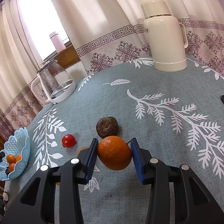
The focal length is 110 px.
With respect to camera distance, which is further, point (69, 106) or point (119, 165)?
point (69, 106)

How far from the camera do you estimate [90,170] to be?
0.07m

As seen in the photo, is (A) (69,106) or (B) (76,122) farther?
(A) (69,106)

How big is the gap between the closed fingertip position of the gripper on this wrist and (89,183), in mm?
77

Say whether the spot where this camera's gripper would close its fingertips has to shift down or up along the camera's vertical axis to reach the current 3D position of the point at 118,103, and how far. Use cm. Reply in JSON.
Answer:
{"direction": "up", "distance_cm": 5.9}

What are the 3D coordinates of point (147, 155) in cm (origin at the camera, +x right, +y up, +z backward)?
(3.1, -3.8, -8.3)

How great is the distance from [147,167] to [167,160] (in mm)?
66

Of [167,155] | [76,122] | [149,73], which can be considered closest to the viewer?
[167,155]

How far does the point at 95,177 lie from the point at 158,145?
10.4cm

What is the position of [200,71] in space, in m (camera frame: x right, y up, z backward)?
(0.260, 0.121, -0.213)

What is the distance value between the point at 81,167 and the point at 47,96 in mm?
470

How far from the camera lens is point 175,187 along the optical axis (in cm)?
5.6

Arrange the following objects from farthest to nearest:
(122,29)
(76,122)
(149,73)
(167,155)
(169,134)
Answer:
(122,29) → (149,73) → (76,122) → (169,134) → (167,155)

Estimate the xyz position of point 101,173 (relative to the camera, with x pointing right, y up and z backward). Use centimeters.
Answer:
(-1.6, -9.1, -13.8)

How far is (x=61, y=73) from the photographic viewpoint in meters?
0.43

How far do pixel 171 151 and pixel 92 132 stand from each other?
154mm

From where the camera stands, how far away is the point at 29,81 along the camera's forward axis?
1.904 ft

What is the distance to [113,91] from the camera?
30.2 centimetres

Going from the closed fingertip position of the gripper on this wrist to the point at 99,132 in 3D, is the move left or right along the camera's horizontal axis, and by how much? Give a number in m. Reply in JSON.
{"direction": "left", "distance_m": 0.026}

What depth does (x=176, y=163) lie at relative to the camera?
0.346ft

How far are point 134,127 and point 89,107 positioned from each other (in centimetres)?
15.4

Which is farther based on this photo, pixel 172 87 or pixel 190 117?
pixel 172 87

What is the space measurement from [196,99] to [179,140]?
10.6 centimetres

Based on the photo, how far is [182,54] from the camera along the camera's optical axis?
24.2 cm

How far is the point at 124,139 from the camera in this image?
0.17 m

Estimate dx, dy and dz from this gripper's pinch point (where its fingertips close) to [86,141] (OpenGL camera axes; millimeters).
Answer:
(-56, -20, -74)

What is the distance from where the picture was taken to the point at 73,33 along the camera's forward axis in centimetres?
40.6
